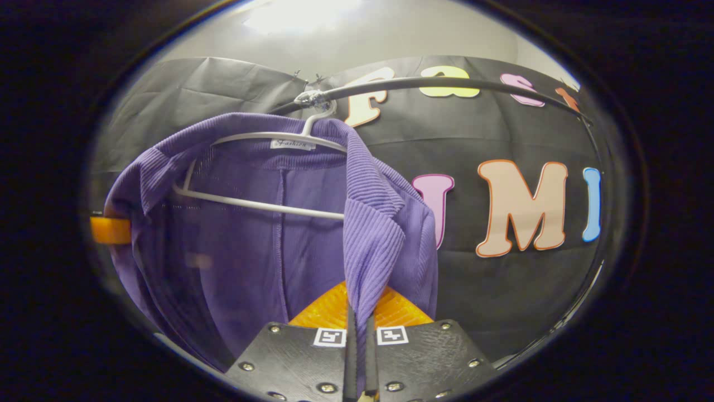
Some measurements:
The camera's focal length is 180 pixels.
Operator: Checking: how far is pixel (220, 153) from pixel (232, 162)? I need it in m.
Robot: roughly 0.021 m
Operator: Please compare pixel (342, 302) and pixel (338, 131) and say which is nearer to the camera.
Robot: pixel (342, 302)
Operator: How far would I have to move to get from pixel (388, 302) to pixel (305, 78) in a straight line? I need it in m.
Robot: roughly 1.205 m
Operator: How far away does pixel (305, 78) sit from the point where this was shot? I need it in m.
Robot: roughly 0.781 m
